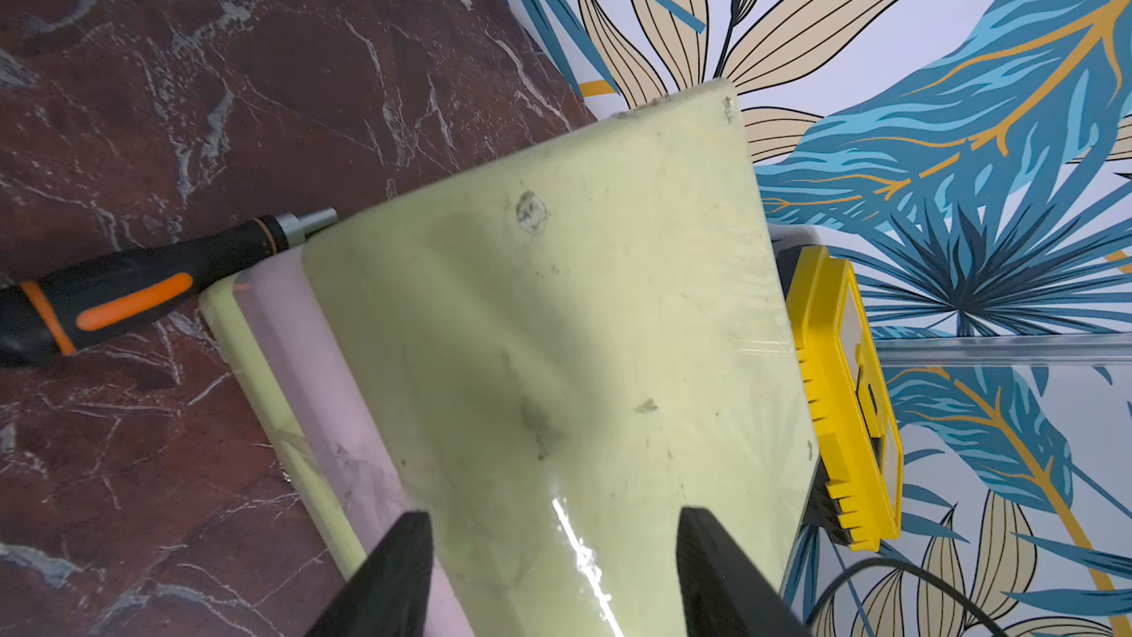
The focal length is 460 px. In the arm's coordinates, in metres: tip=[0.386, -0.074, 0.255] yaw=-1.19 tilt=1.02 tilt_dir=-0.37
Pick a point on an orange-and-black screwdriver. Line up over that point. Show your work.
Orange-and-black screwdriver: pixel (34, 321)
Where the gripper would land: (487, 507)
Gap right in the picture ≈ -0.080 m
Gap up in the picture ≈ 0.049 m
Picture right, in the arm's axes = (cos(yaw), sin(yaw)) = (cos(-1.19), sin(-1.19)) = (0.372, -0.928)
Picture up, in the arm's axes = (-sin(yaw), cos(yaw)) = (0.928, 0.372)
Move = gap right × picture right + gap up × picture up = -0.080 × (0.372, -0.928) + 0.049 × (0.928, 0.372) = (0.016, 0.092) m
Goal = tip + move = (0.386, -0.074) + (0.016, 0.092) = (0.402, 0.018) m
Length of the move = √(0.016² + 0.092²) = 0.093 m
Lined up already (within 0.02 m)? 0.093 ≥ 0.02, so no
